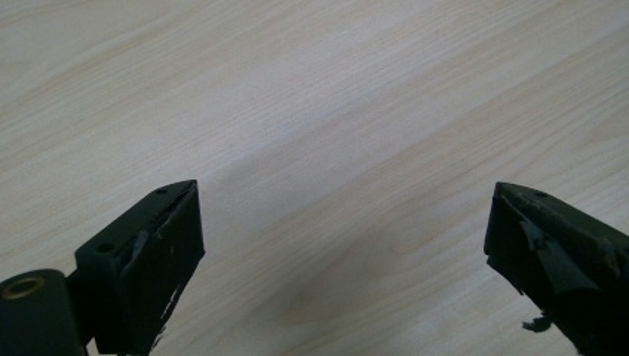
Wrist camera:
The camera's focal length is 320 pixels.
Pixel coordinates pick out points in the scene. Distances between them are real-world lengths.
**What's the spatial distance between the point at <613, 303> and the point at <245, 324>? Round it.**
0.12 meters

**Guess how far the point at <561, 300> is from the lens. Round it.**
0.07 meters

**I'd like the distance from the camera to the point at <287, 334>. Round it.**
0.13 meters

